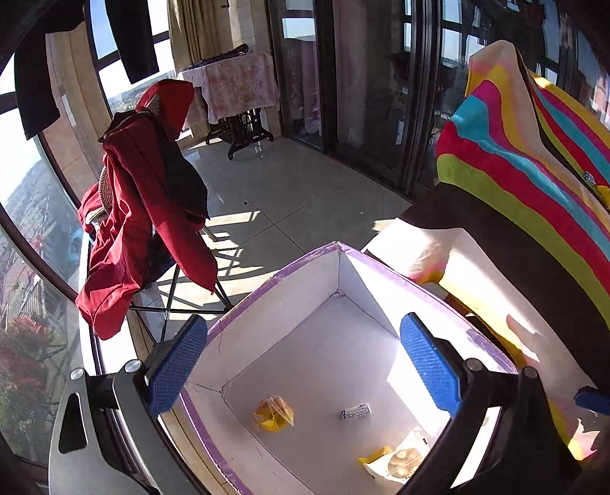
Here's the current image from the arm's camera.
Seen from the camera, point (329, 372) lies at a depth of 28.8 cm.
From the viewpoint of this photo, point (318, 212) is 117.5 cm away.
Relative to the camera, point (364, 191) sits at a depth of 125.3 cm.
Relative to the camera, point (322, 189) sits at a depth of 129.1 cm.
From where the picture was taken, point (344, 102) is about 122.7 cm away.
